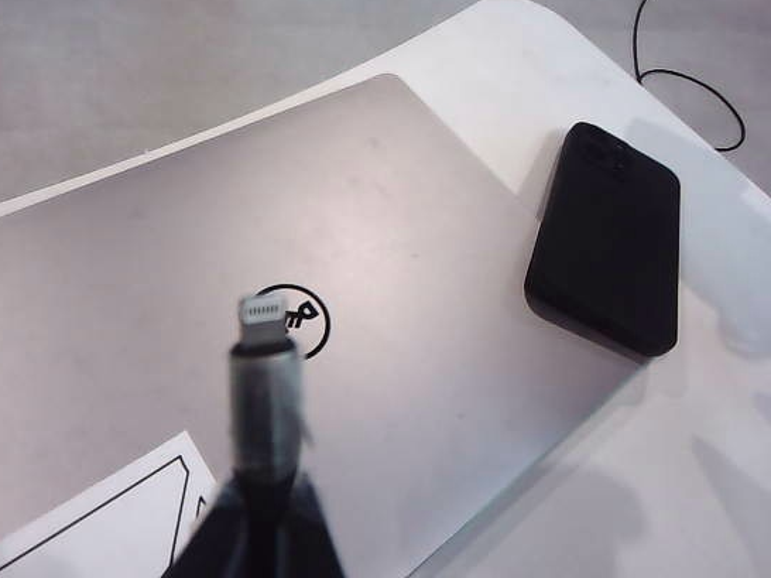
Would the gripper have to move left or right to meet the laptop?
1) left
2) right
1
How big is the sideways gap from the hand to the phone, and which way?
1) 6.0 inches to the left
2) 6.0 inches to the right
2
How far forward until the jaws are level with the phone?
1) 4.4 inches
2) 9.1 inches
2
In gripper-forward terms, how far away is the laptop from the tips?
1) 6.0 inches
2) 3.3 inches
1
